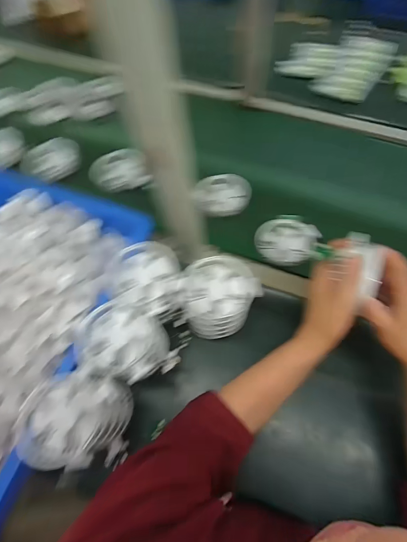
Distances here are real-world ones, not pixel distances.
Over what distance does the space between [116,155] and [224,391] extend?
0.529m

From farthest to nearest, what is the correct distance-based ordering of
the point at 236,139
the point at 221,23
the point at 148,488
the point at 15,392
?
1. the point at 221,23
2. the point at 236,139
3. the point at 15,392
4. the point at 148,488

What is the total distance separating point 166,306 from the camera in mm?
399

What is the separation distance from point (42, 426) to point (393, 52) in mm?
1064

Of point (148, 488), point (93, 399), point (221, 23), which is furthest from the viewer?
point (221, 23)

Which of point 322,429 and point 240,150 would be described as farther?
point 240,150

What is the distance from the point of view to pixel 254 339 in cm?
57.8

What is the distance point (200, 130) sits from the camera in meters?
0.739

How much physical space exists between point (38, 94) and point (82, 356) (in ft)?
2.381

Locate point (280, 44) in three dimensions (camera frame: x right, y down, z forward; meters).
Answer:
(0.228, -0.654, 0.884)

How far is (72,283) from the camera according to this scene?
460mm

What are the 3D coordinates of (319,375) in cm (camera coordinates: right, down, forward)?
(19.4, 17.6, 45.8)

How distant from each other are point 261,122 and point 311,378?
58.6 centimetres

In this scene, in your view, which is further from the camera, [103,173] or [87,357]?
[103,173]

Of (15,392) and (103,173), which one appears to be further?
(103,173)

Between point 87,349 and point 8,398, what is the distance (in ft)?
0.378

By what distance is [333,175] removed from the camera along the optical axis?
667 mm

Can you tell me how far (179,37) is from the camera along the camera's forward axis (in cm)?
108.5

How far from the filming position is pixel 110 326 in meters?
0.399

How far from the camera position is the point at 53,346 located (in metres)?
0.419

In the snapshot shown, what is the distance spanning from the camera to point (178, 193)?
421mm

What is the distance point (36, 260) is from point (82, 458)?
0.292 meters

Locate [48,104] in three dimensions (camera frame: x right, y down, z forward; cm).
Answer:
(-37.5, -40.1, 77.1)
